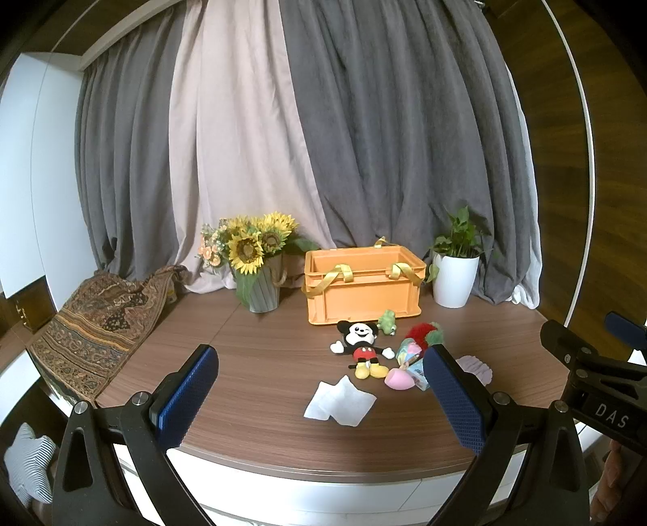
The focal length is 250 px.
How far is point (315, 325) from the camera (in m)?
0.612
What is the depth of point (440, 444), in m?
0.272
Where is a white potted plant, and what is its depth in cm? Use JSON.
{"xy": [457, 253], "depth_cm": 61.7}
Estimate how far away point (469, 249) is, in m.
0.590
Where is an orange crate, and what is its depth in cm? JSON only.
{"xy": [376, 289], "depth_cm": 57.7}
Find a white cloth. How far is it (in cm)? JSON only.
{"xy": [342, 402], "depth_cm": 37.1}
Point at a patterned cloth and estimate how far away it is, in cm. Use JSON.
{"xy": [108, 314], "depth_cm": 59.7}
